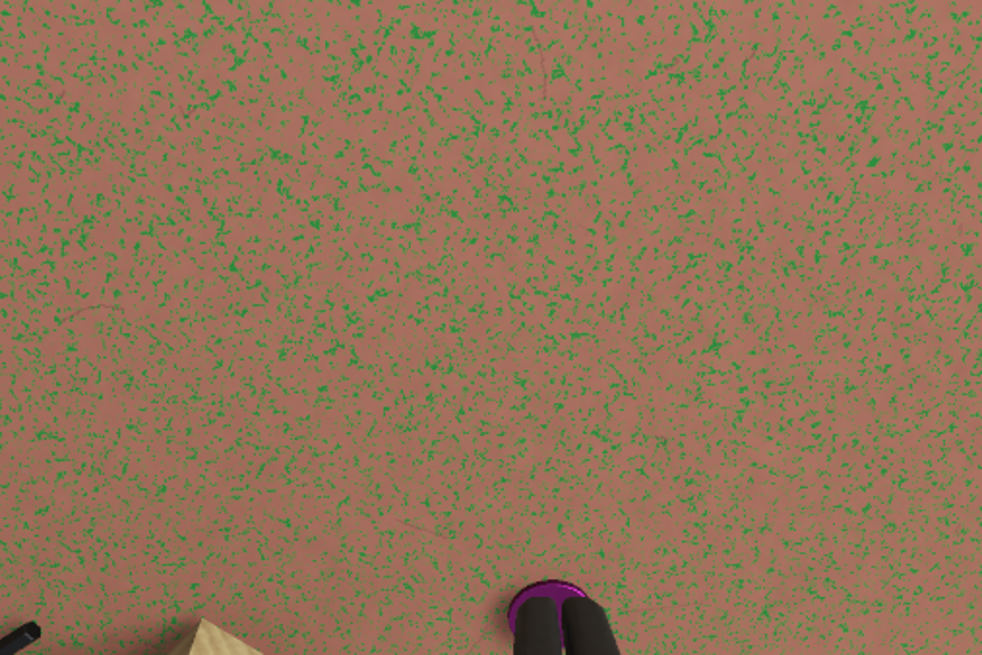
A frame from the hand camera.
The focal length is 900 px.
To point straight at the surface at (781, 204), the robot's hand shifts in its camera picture up.
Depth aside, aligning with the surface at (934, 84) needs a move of 7.2 centimetres to the right and 4.0 centimetres up.
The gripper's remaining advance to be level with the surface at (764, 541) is 8.7 centimetres.
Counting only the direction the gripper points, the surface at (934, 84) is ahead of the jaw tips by 8.9 centimetres.
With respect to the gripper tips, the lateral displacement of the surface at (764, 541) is 5.7 centimetres to the right.
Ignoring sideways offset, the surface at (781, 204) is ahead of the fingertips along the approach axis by 8.8 centimetres.
